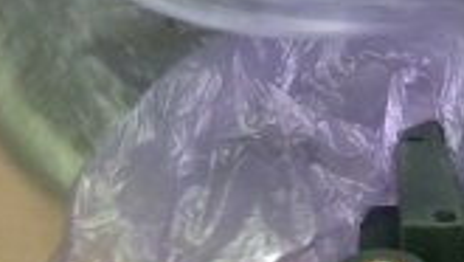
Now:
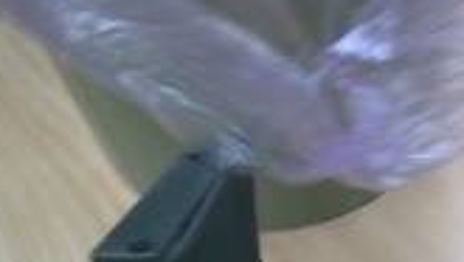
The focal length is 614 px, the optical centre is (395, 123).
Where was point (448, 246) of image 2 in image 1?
out of view
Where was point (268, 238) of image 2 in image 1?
out of view
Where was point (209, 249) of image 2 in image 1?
on the gripper
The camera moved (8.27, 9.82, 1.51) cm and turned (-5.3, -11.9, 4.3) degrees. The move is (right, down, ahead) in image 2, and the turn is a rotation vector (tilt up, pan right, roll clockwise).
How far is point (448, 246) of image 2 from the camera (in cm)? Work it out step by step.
Same point in image 1: out of view, so can't triangulate
Depth by eye ≈ 25.4 cm
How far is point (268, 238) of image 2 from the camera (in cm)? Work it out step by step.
Same point in image 1: out of view, so can't triangulate
Depth by eye ≈ 25.3 cm
